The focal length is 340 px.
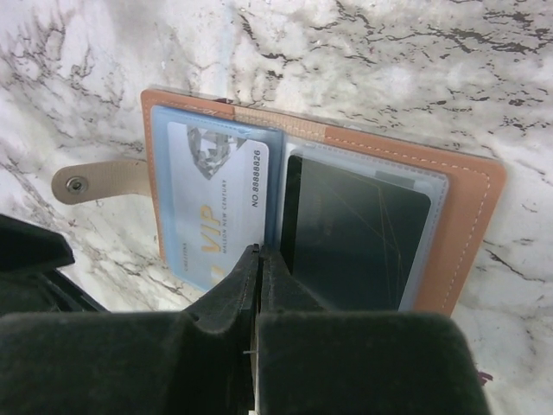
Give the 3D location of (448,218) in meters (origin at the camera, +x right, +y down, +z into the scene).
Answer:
(0.054, 0.003, 0.108)

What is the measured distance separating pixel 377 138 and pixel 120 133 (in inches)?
6.03

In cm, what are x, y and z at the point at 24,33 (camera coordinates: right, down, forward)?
(-16.5, -11.4, 21.7)

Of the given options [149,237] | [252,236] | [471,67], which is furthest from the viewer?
[149,237]

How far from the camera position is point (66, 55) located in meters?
0.200

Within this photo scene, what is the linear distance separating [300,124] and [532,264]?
3.60 inches

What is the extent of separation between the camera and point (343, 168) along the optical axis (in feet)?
0.389

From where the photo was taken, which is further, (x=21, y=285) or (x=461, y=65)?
(x=21, y=285)

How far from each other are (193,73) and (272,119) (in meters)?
0.047

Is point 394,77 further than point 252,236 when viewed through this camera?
No

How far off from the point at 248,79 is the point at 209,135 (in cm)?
2.8

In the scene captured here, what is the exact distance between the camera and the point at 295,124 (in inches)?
5.17

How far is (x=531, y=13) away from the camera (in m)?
0.087

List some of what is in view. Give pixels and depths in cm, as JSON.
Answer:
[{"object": "pale blue credit card", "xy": [216, 207], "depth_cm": 15.5}, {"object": "dark card", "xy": [353, 233], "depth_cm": 12.4}, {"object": "card holder", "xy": [471, 215], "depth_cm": 10.5}]

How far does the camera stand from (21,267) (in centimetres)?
14.8

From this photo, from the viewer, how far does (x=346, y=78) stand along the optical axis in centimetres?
11.7

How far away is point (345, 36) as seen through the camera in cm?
11.3

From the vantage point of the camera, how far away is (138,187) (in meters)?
0.197
